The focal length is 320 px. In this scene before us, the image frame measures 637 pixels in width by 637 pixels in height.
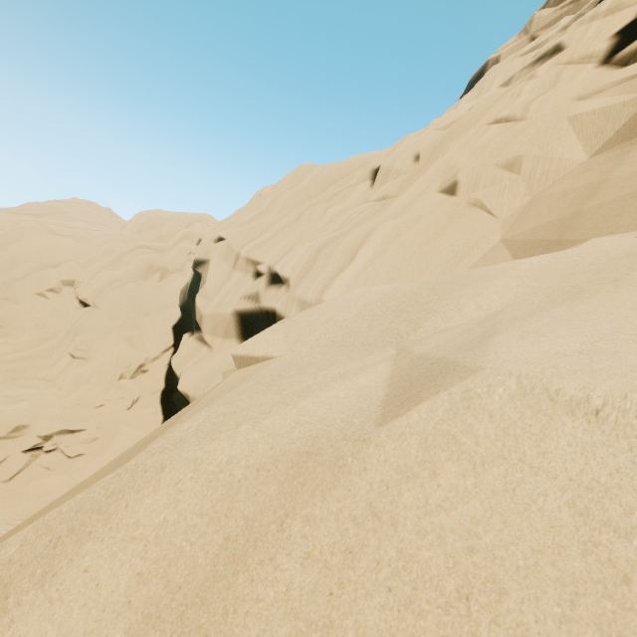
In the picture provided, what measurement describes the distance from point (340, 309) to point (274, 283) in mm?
4724

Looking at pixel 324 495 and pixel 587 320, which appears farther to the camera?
pixel 587 320

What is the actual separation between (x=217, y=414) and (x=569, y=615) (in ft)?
3.14

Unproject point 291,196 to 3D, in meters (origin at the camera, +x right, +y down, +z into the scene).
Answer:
(-0.87, -3.88, 10.14)

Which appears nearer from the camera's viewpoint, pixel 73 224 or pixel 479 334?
pixel 479 334

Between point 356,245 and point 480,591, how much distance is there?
18.1ft

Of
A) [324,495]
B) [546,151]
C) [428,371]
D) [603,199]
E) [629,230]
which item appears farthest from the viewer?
[546,151]

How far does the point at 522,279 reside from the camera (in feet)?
6.18

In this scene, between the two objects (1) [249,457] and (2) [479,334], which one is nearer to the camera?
(1) [249,457]

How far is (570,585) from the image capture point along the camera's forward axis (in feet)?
1.72

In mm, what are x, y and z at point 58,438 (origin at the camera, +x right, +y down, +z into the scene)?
(-11530, 5313, 14109)

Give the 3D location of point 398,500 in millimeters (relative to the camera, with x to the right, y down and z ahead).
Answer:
(170, 385, 676)

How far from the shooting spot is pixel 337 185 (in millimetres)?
9289

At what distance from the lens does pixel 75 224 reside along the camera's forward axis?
20875 mm

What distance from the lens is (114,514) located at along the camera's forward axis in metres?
0.78

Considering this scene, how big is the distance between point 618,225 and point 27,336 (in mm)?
22626

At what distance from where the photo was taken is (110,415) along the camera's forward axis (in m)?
15.4

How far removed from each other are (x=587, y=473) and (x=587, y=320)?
674 millimetres

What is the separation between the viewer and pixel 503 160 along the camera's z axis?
550 cm

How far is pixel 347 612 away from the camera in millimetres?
557

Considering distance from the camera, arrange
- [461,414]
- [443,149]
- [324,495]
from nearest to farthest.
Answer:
[324,495]
[461,414]
[443,149]

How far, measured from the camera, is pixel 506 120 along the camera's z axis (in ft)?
21.7

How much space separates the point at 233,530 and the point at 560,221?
4.81m
